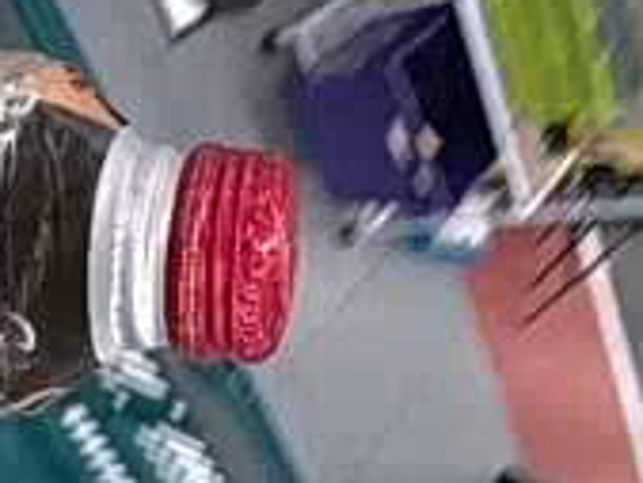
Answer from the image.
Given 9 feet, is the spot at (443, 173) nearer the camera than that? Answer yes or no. Yes.
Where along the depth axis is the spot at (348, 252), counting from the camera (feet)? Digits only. 7.1
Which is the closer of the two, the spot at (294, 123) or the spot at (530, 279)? spot at (294, 123)
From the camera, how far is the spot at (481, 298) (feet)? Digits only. 8.6
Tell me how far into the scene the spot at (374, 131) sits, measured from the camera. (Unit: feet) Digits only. 6.0
